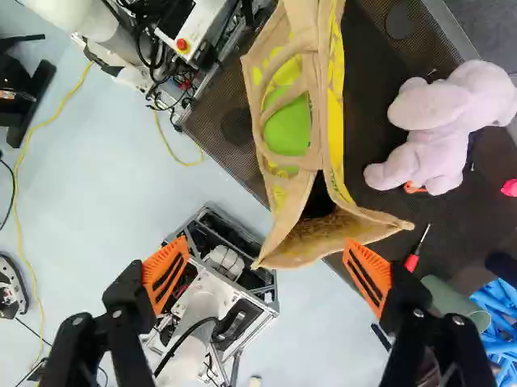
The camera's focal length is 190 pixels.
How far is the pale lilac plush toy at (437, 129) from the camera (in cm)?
39.1
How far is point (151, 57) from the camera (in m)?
0.63
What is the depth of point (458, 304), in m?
0.51
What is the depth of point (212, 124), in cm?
51.9
